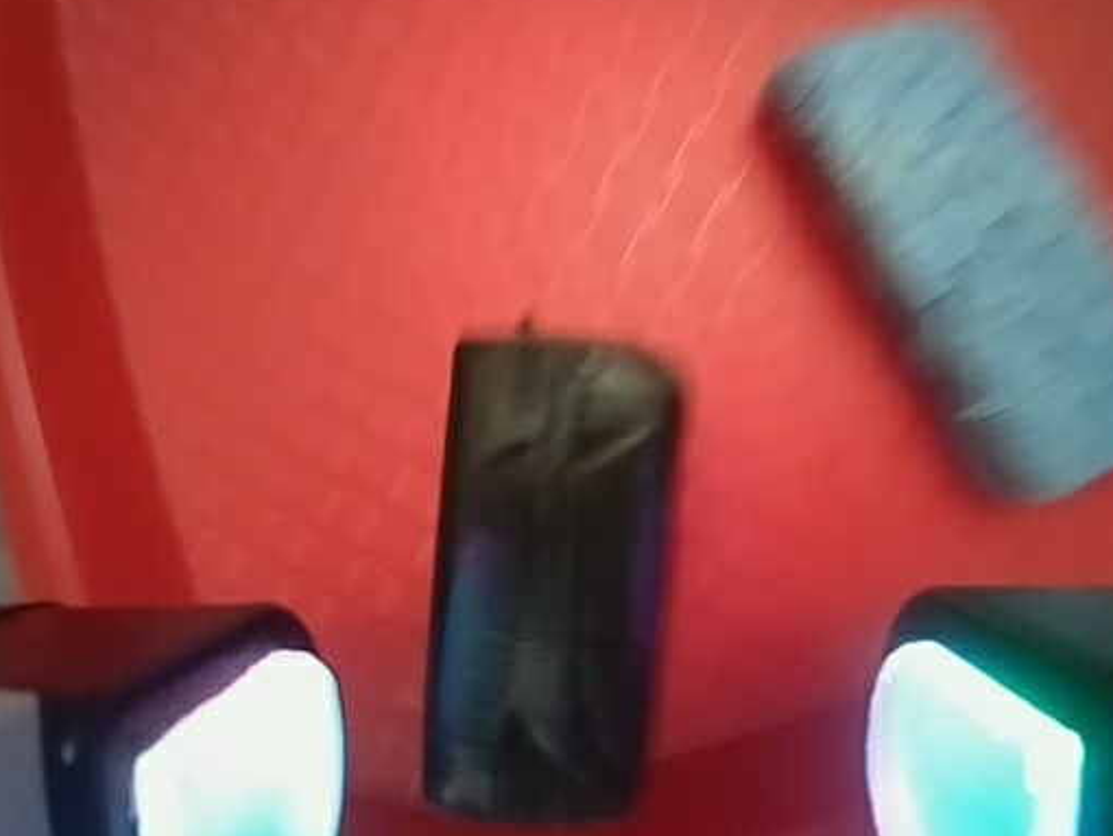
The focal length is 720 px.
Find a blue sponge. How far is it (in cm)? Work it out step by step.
Pixel: (1009, 282)
Edges: (896, 316), (1096, 196)
Apparent span = sqrt((1096 - 896)^2 + (316 - 196)^2) = 233 px
True span ≈ 3.1 cm
Distance = focal length * true span / apparent span = 720 * 3.1 / 233 = 9.6 cm
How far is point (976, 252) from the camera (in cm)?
9.4
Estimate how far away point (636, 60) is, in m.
0.11
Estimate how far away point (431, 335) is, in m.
0.12
